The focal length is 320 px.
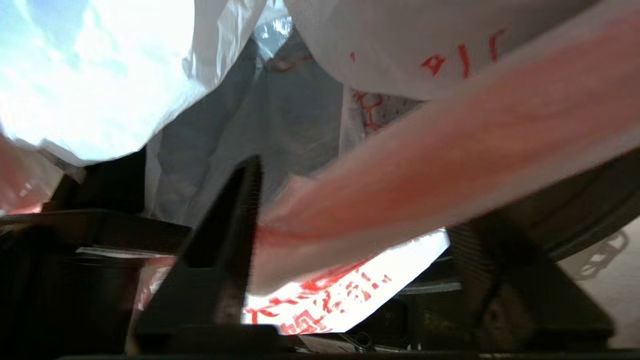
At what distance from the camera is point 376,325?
42.5cm

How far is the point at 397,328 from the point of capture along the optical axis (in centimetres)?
42.5
